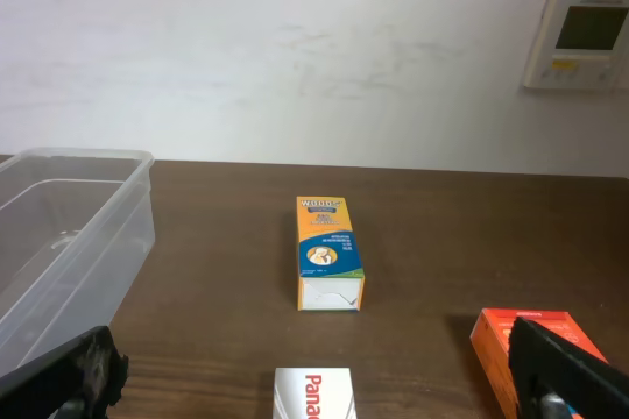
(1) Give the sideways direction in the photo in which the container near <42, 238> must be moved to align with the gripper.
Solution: right
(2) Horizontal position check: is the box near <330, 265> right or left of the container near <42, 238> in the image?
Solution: right
